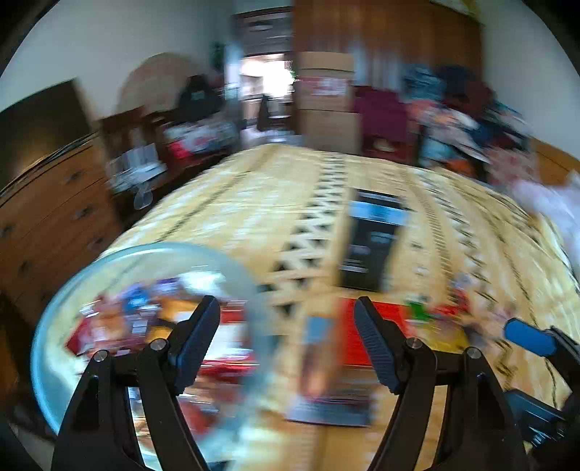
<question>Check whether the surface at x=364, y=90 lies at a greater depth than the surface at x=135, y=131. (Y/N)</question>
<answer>Y.</answer>
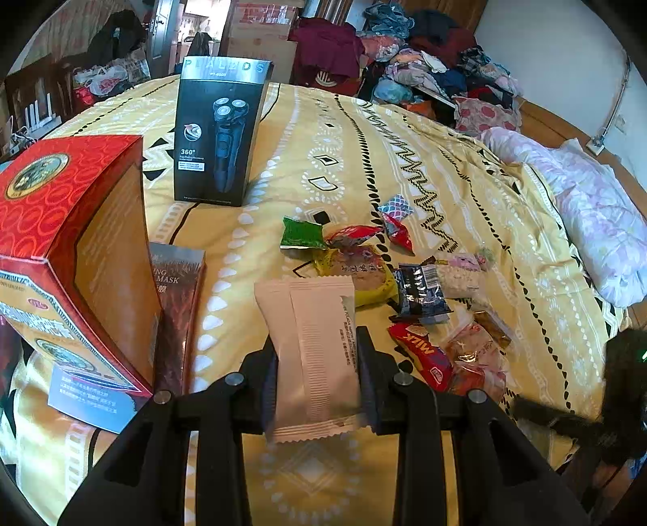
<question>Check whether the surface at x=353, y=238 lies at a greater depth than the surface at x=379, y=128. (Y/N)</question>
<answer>N.</answer>
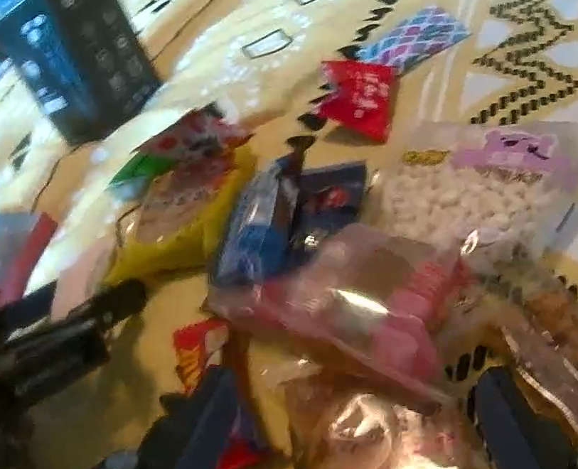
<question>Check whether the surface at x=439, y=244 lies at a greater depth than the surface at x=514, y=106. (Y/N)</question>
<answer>N.</answer>
